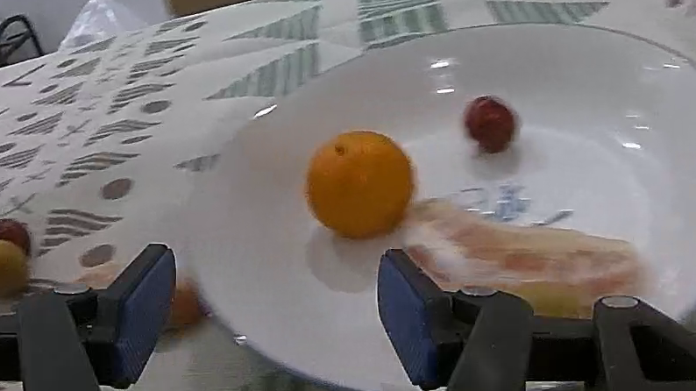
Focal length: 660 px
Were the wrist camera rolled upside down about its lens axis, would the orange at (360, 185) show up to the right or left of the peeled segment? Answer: right
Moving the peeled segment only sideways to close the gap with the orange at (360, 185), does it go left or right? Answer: left
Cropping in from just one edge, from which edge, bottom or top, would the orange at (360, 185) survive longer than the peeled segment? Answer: bottom
